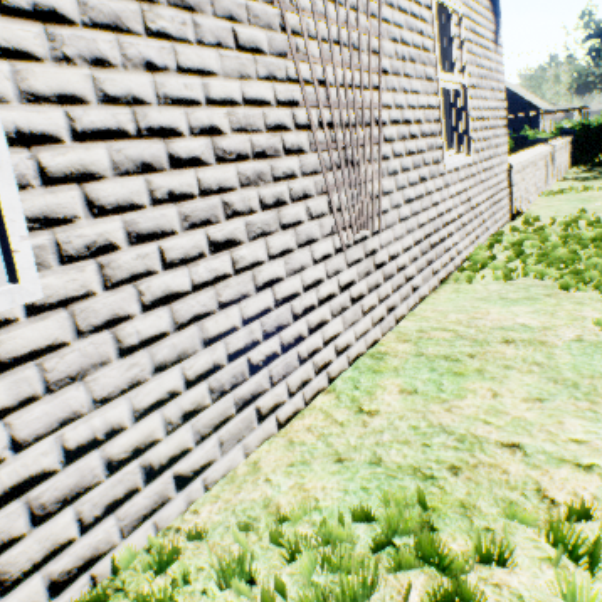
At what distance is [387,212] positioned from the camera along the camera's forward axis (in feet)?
12.1

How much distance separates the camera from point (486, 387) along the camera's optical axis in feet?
8.63

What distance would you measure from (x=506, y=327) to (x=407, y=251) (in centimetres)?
96

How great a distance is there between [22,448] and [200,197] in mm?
1047

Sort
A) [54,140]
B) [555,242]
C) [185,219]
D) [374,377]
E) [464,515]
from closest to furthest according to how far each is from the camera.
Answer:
1. [54,140]
2. [464,515]
3. [185,219]
4. [374,377]
5. [555,242]

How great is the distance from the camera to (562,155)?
42.1 feet

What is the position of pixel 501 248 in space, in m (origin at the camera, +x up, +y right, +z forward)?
(0.58, 2.15, 5.60)

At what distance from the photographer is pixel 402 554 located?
1.46 meters

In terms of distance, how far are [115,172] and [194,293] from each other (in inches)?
21.7

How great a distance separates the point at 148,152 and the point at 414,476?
149cm

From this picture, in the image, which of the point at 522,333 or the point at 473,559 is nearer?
the point at 473,559

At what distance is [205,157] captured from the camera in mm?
2126

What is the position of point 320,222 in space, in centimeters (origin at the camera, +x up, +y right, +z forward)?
(43, 11, 290)

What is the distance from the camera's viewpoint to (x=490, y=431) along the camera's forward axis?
2219 millimetres

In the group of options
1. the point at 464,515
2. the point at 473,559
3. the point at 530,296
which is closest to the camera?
the point at 473,559

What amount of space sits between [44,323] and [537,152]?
9590 mm

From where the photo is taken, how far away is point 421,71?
4.22 metres

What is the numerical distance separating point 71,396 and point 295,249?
4.36 feet

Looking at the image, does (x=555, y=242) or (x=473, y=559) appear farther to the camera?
(x=555, y=242)

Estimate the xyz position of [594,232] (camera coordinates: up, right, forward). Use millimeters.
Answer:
(689, 2932, 5166)

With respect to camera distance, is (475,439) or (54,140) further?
(475,439)

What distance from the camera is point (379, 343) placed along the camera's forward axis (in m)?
3.57

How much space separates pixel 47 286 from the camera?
1598 mm
